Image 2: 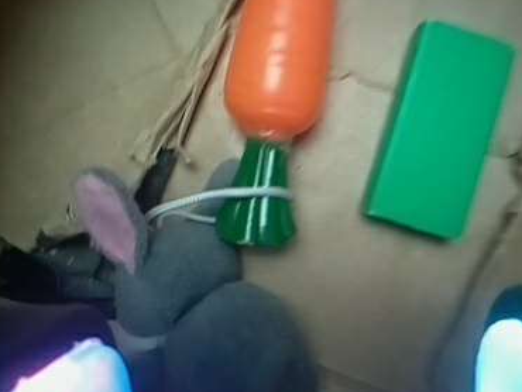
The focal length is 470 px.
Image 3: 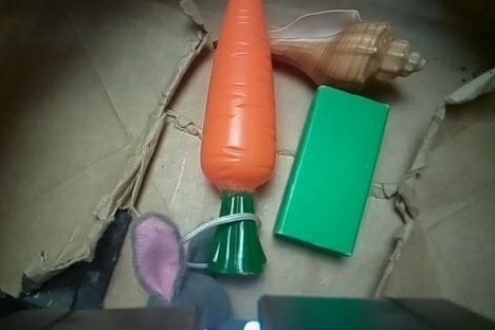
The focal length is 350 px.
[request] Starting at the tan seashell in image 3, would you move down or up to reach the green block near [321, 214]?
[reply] down
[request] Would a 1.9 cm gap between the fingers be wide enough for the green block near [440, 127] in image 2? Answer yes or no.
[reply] No
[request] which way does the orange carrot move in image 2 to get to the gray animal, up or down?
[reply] down
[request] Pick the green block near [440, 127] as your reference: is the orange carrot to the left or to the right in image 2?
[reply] left
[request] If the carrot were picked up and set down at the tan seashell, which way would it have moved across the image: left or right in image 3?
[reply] right
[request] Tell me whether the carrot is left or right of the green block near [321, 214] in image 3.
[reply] left
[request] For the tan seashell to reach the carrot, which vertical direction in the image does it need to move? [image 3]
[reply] down
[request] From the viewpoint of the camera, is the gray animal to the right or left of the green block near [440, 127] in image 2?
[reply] left
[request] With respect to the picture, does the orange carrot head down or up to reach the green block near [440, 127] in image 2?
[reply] down
